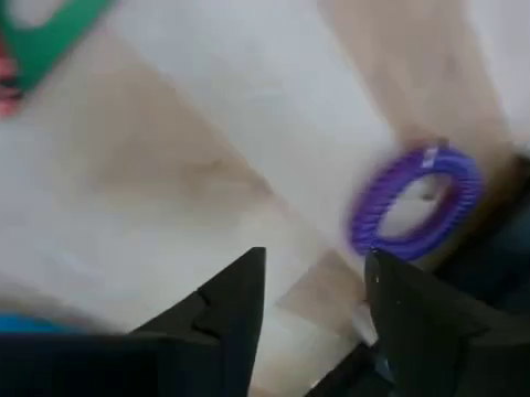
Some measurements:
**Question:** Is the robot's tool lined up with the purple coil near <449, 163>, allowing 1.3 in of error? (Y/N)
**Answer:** N

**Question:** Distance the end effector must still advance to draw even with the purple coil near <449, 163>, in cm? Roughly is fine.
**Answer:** 3 cm

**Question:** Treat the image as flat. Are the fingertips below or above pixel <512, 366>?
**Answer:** above

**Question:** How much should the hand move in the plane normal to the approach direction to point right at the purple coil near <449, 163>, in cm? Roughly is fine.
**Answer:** right: 5 cm, then up: 2 cm

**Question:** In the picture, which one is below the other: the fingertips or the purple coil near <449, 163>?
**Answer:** the fingertips

